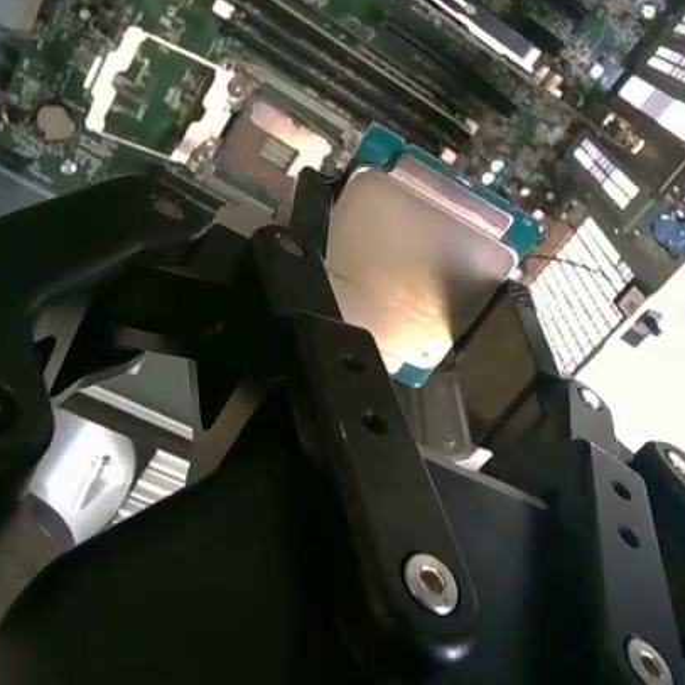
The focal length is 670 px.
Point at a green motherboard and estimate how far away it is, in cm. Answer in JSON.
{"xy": [228, 14], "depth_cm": 33.8}
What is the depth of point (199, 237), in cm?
10.7
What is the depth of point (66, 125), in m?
0.38
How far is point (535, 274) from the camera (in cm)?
39.3
